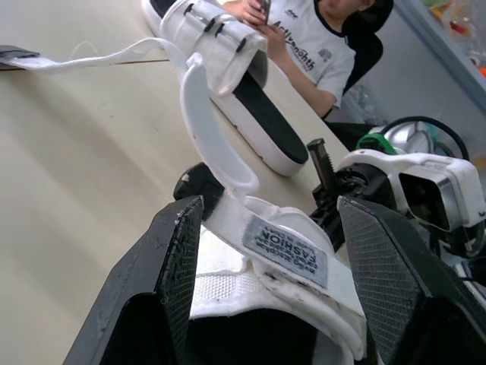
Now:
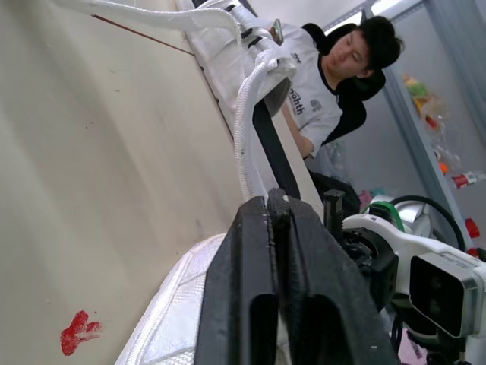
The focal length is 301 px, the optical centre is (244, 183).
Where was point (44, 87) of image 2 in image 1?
[57, 134]
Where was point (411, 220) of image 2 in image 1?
[405, 141]
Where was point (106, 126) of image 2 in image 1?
[110, 146]
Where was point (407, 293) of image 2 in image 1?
[408, 207]
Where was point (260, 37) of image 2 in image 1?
[223, 24]
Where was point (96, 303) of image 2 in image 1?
hidden
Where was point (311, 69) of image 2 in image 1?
[310, 19]
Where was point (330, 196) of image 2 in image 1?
[311, 145]
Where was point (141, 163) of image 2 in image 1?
[145, 165]
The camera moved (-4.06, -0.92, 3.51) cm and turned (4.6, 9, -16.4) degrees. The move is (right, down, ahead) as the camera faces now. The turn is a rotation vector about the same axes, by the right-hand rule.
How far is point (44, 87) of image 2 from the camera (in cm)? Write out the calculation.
In image 1: (57, 134)
Lens distortion: small
With the camera's turn undone = (57, 134) rotated by (-4.6, -9, 16.4) degrees = (10, 91)
Shift in x = 10 - 44 = -34 px
Pixels from centre = 10 - 244 = -234 px
Depth = (focal length * move right - pixels from centre * move ahead) / shift = (301 * (-4.06) - (-234) * 3.51) / (-34) = (-1222.06 - (-821.34)) / (-34) = -400.72 / (-34) = 11.8 cm
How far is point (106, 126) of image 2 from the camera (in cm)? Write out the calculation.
In image 1: (110, 146)
Lens distortion: small
With the camera's turn undone = (110, 146) rotated by (-4.6, -9, 16.4) degrees = (66, 122)
Shift in x = 66 - 106 = -40 px
Pixels from centre = 66 - 244 = -178 px
Depth = (focal length * move right - pixels from centre * move ahead) / shift = (301 * (-4.06) - (-178) * 3.51) / (-40) = (-1222.06 - (-624.78)) / (-40) = -597.28 / (-40) = 14.9 cm
